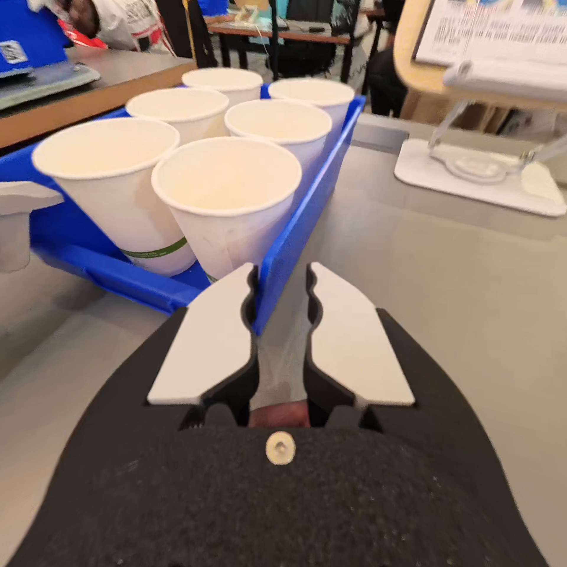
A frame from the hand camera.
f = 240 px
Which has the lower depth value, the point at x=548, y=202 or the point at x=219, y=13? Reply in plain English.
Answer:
The point at x=548, y=202.
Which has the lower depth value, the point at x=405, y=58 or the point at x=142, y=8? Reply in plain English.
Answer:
The point at x=405, y=58.
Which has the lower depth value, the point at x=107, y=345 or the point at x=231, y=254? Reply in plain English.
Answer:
The point at x=231, y=254.
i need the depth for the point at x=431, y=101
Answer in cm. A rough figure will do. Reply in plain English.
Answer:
About 132 centimeters.
